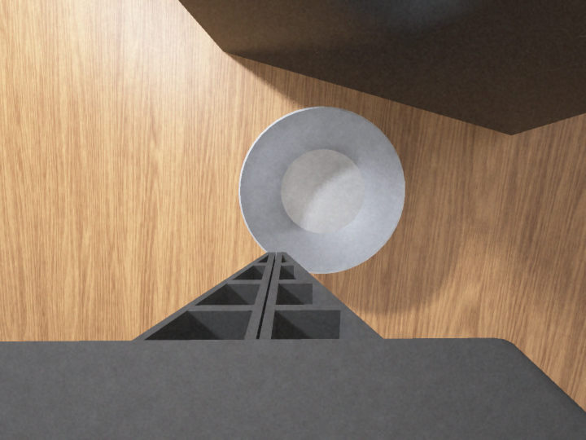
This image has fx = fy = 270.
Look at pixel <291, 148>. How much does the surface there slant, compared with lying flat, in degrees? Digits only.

59

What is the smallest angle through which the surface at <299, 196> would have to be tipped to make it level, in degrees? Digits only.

0

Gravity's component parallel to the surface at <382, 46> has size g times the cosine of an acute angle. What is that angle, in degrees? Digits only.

0

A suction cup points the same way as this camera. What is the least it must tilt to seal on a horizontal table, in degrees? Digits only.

12

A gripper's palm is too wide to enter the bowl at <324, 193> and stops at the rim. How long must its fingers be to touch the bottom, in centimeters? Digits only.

4.0

